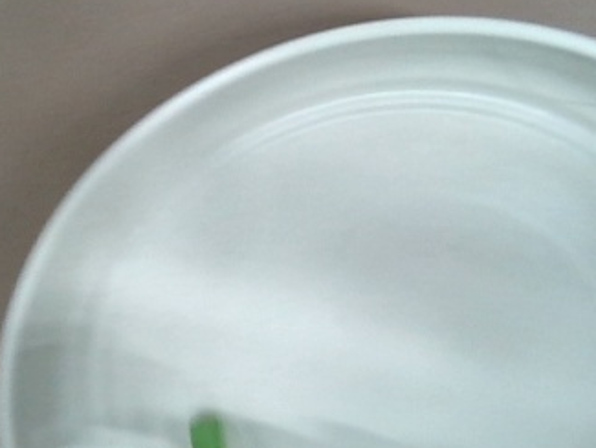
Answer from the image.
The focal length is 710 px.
Report the point-to-point distance between the surface at x=195, y=347 and the beige plate seen at x=444, y=257. [centimetres] Answer in JSON. Answer: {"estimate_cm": 6.7}
Work out how far the surface at x=74, y=380 is from the surface at x=365, y=272. [centimetres] Answer in JSON. Answer: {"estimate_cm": 7.8}
I want to know how far the beige plate seen at x=444, y=257 is from the camera. [centimetres] Answer in JSON. Answer: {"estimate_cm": 17.6}
what depth is the surface at x=365, y=272 at
[centimetres] Answer in JSON. Answer: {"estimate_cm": 17.7}
From this vantage point, how far off is the surface at x=195, y=347, in centimetres? Answer in JSON. Answer: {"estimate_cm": 18.2}
